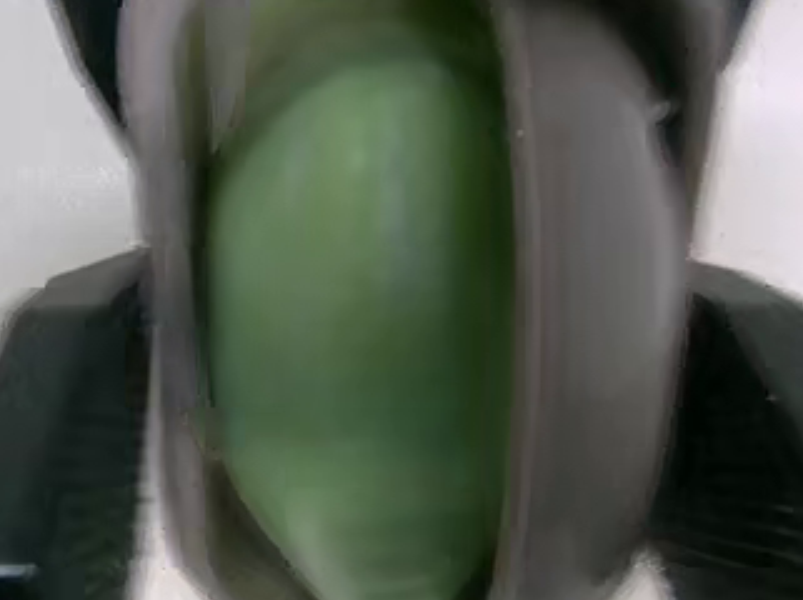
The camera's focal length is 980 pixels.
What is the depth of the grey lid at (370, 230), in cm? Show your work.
Actual span ≈ 4.1 cm
Edge pixels: (140, 197), (685, 277)
Span in pixels = √((685 - 140)² + (277 - 197)²) = 551 px
Depth = focal length · actual span / span in pixels = 980 · 4.1 / 551 = 7.3 cm
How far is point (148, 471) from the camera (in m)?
0.085
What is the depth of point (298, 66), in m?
0.072
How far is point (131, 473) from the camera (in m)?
0.078
